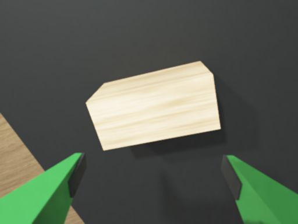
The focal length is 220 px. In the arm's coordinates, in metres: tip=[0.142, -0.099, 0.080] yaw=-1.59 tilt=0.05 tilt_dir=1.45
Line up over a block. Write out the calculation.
Block: pixel (155, 106)
Spot straight below the gripper: (156, 116)
Gap right in the picture ~ -0.001 m
Gap up in the picture ~ 0.009 m
Picture right, in the arm's axes = (cos(yaw), sin(yaw)) = (cos(-1.59), sin(-1.59)) = (-0.019, -1.000)
Picture up, in the arm's axes = (-sin(yaw), cos(yaw)) = (1.000, -0.019)
Move = gap right * picture right + gap up * picture up = -0.001 * (-0.019, -1.000) + 0.009 * (1.000, -0.019) = (0.009, 0.001) m
New position = tip + move = (0.142, -0.099) + (0.009, 0.001) = (0.151, -0.098) m
Length of the move = sqrt(0.009**2 + 0.001**2) = 0.009 m
Already lined up (within 0.02 m)? 0.009 < 0.02, so yes
